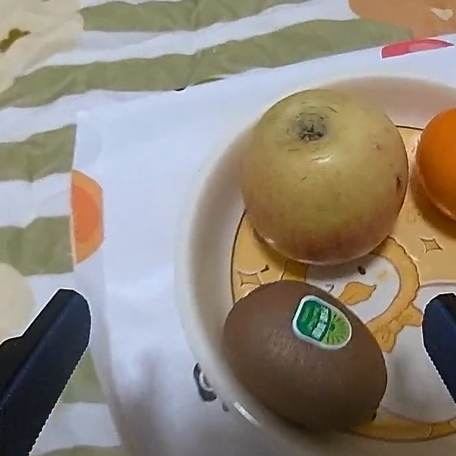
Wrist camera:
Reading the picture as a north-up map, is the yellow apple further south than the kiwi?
No
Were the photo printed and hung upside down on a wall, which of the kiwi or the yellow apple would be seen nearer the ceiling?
The kiwi
